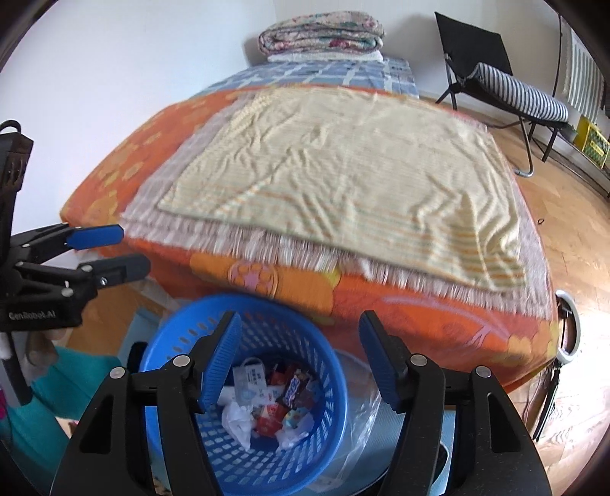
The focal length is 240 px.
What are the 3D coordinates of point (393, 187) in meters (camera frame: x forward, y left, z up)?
(0.262, -0.114, 0.081)

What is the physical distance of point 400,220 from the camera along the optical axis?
235 mm

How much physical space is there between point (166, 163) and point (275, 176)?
0.26 m

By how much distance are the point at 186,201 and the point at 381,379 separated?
12.26 inches

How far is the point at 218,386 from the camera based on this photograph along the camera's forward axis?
0.257 feet

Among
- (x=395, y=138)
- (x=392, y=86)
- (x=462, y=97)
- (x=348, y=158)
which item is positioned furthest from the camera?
(x=462, y=97)

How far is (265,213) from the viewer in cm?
26.0

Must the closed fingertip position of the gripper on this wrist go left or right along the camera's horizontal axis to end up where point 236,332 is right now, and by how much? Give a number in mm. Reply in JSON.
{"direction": "left", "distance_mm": 32}

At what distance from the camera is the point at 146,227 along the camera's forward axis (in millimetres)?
284

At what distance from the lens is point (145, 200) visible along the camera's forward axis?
32.0cm

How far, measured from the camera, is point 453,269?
0.652 feet

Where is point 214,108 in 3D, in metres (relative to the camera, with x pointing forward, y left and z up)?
(0.550, 0.244, 0.417)

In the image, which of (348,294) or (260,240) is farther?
(260,240)

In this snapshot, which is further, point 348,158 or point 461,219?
point 348,158

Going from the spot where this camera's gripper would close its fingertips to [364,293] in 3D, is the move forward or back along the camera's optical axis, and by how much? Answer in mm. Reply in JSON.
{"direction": "forward", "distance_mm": 73}

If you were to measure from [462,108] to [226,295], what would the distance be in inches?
78.01

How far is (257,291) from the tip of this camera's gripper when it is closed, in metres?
0.10

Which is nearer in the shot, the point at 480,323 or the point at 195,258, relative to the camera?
the point at 480,323

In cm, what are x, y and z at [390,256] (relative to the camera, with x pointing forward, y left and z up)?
(21.4, -8.8, -0.3)

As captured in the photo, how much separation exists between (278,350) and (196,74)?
1.25 meters

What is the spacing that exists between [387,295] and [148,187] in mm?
400

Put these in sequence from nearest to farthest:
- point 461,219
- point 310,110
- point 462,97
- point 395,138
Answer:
point 461,219
point 395,138
point 310,110
point 462,97

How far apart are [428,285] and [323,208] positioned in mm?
136

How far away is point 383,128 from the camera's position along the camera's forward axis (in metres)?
0.35

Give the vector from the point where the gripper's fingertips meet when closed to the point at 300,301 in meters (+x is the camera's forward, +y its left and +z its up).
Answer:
(0.076, 0.001, -0.006)

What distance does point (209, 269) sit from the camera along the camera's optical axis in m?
0.23

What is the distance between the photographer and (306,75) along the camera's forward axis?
0.75m
